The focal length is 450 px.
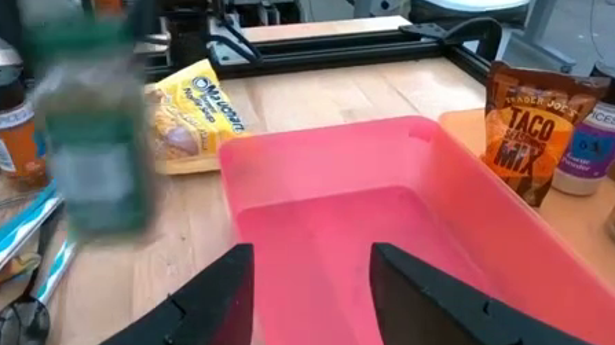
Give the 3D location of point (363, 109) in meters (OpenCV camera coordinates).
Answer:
(0.065, -0.074, 0.535)

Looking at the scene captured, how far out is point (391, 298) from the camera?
9.3 centimetres

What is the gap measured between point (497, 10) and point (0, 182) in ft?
5.63

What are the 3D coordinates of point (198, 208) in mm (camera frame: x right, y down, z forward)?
(-95, 31, 383)

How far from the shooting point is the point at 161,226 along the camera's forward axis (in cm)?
36.4

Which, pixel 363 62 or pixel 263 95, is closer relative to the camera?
pixel 263 95

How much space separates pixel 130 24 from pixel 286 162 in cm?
21.6

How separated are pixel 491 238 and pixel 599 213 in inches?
5.72

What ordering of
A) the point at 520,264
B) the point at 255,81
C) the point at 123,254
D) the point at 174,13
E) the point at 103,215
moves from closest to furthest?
the point at 103,215, the point at 520,264, the point at 123,254, the point at 174,13, the point at 255,81

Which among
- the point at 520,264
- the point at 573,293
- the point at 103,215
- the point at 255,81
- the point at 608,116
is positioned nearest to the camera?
the point at 103,215

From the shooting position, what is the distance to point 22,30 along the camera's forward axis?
164 mm

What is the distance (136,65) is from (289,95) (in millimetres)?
388

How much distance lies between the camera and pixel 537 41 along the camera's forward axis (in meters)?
3.00

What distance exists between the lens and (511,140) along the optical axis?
14.77 inches

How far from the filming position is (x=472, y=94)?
578mm

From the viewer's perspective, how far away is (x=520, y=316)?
0.07 m

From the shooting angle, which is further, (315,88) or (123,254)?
(315,88)

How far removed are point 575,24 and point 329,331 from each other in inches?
144.52

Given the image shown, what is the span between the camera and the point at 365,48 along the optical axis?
2.117 feet

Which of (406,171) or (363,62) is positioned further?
(363,62)

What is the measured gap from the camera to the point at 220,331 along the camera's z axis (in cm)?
6.6

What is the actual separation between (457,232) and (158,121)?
272 mm

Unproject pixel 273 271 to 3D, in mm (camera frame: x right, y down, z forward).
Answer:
(-26, 74, 330)
